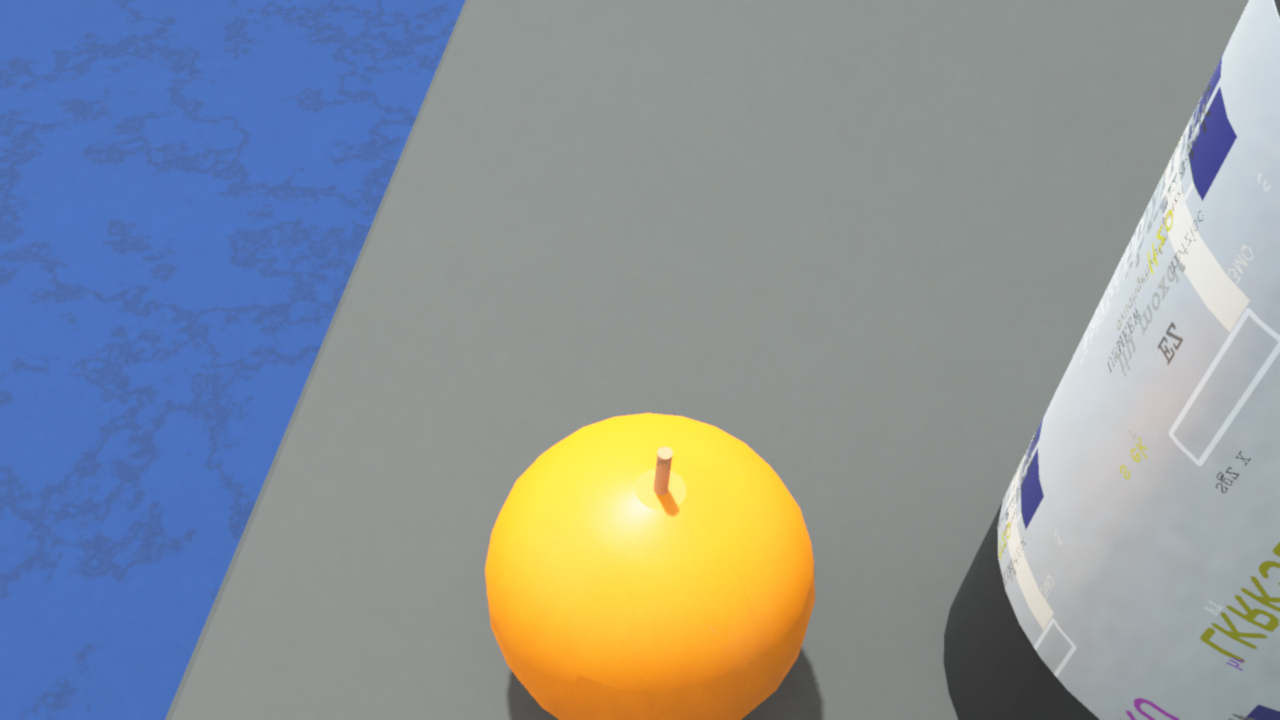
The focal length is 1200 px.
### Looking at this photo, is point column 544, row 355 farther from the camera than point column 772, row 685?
Yes

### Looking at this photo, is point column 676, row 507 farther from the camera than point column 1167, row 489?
Yes

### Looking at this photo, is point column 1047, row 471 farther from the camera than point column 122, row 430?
No

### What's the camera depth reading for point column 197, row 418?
Around 104.3 cm

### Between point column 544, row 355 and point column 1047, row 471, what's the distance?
Around 13.5 cm

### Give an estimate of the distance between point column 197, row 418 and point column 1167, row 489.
Around 99.2 cm

